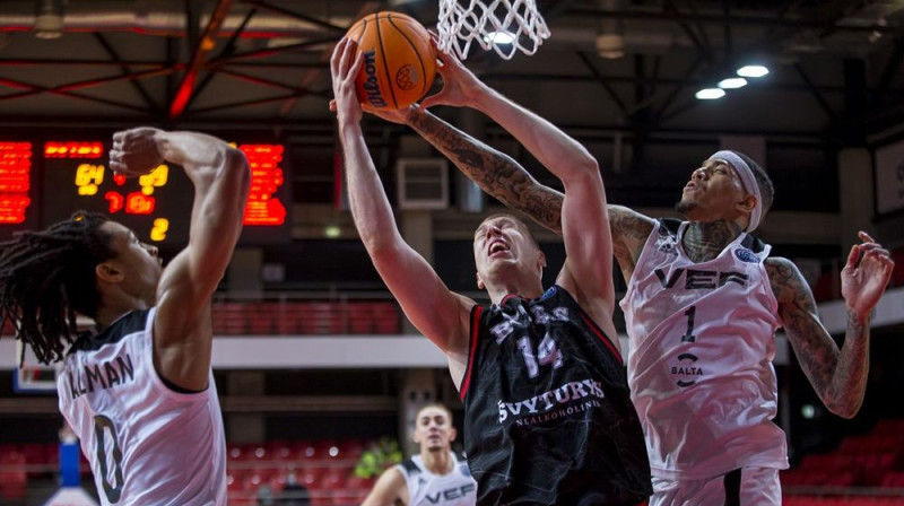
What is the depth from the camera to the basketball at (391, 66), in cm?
360.4
